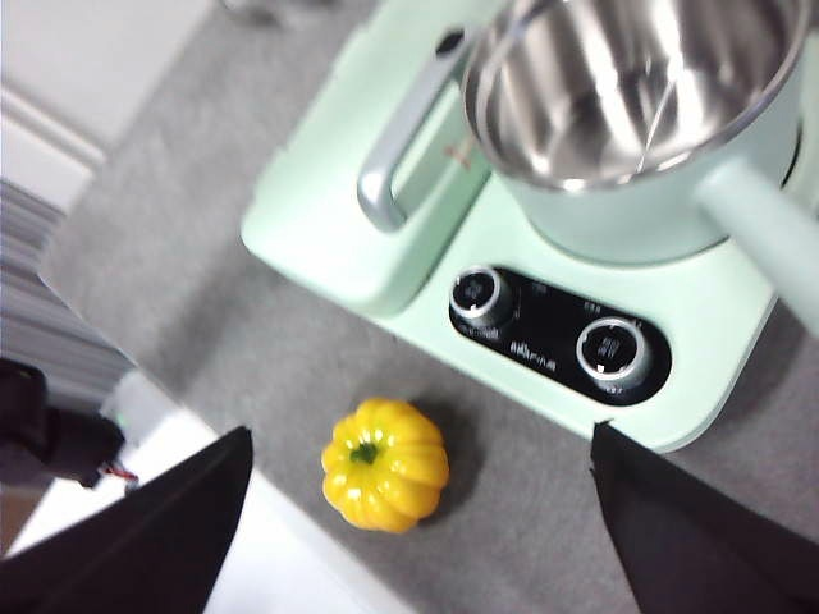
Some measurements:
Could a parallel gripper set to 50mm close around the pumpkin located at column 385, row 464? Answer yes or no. no
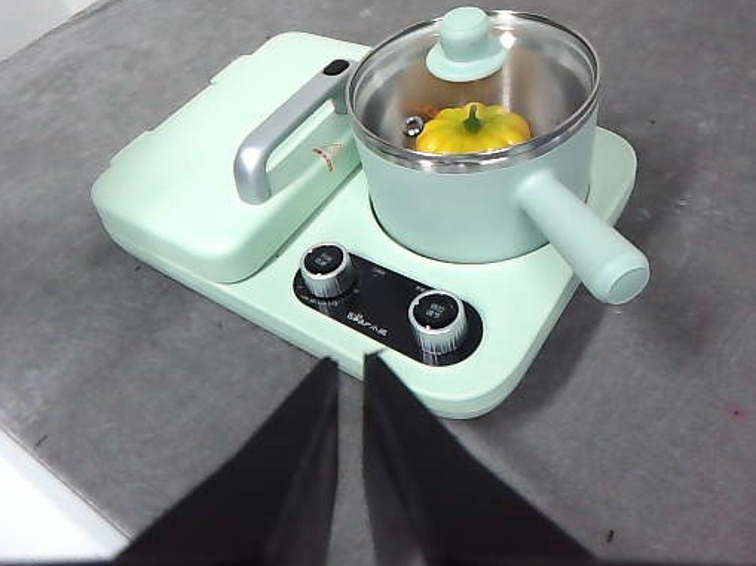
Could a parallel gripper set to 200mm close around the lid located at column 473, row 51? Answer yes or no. yes
